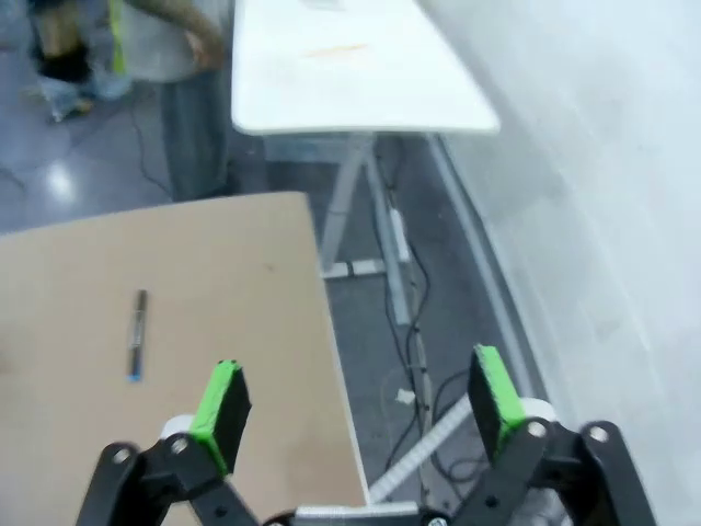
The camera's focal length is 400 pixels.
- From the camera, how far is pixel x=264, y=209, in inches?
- about 25in
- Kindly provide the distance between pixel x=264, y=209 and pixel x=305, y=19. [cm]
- about 68cm
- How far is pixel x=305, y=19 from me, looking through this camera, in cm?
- about 95cm
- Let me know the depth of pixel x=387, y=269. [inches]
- about 65in
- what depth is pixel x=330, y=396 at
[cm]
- about 51cm
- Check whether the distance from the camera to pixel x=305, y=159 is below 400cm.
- yes
